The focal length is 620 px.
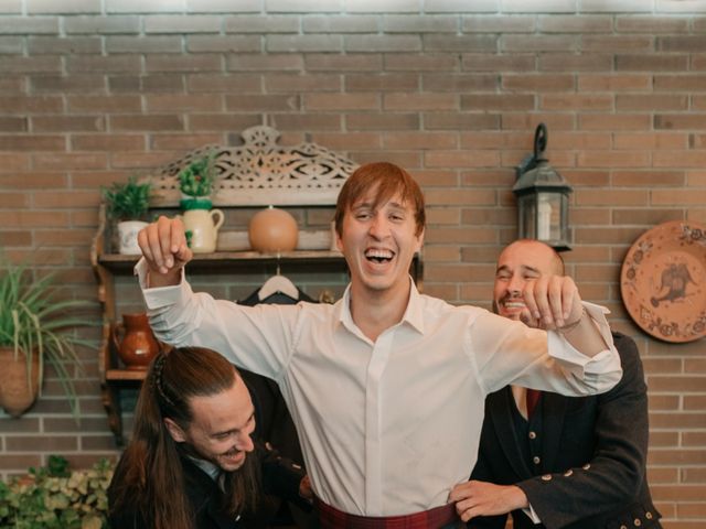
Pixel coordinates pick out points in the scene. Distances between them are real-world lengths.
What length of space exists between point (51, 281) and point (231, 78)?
1.05 metres

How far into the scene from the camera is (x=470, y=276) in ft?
7.93

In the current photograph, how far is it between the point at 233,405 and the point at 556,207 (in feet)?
4.53

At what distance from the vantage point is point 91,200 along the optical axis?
7.89 feet

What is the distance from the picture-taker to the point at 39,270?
241cm

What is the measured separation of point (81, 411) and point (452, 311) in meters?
1.73

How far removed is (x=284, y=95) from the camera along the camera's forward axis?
238cm

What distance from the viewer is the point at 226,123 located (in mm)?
2389

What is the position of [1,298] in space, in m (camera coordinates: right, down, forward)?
(-1.26, 0.12, 2.21)

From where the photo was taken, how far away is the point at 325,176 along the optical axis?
2.29m

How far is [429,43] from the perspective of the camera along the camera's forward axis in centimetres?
238

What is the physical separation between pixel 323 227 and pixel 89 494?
124cm

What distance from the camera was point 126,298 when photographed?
93.6 inches

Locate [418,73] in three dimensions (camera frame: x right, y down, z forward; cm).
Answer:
(25, -74, 238)

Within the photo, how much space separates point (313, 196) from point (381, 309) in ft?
3.47

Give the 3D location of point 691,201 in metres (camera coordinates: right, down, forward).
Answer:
(1.33, -0.25, 2.42)

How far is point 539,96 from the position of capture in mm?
2395

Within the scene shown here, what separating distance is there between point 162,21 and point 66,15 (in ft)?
1.21
